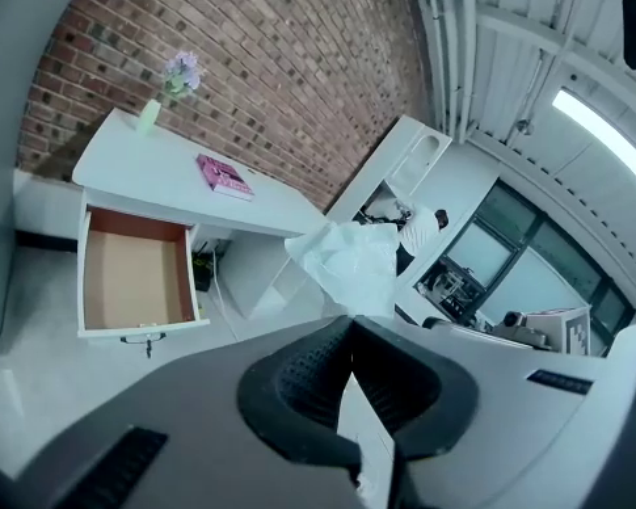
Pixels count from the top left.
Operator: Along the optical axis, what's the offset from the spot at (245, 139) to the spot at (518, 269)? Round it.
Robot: approx. 1.2 m
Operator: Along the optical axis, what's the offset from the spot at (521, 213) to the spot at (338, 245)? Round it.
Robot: approx. -2.1 m
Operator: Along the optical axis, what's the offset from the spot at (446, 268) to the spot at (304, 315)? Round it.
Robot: approx. -1.1 m
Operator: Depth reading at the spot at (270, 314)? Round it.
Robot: approx. 1.5 m
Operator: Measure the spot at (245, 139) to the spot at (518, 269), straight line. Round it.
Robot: approx. 4.0 m
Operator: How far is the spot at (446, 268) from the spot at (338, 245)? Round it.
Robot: approx. 3.4 m
